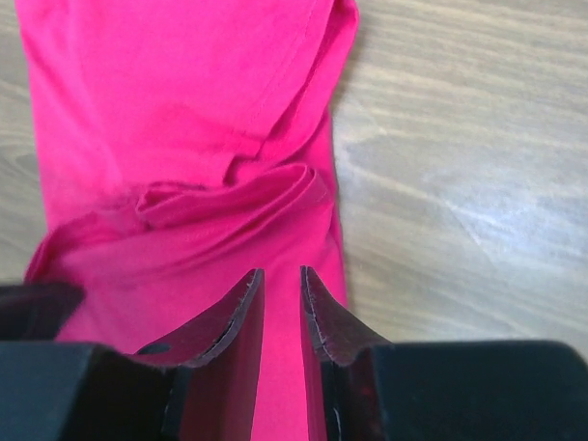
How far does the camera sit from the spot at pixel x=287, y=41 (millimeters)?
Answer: 218 millimeters.
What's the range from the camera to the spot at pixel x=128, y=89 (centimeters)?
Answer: 24.4 centimeters.
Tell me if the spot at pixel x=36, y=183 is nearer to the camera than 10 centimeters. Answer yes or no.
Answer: No.
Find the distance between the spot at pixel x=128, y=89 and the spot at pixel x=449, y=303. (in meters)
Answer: 0.237 meters.
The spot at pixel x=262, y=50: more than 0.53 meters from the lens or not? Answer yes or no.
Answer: No.
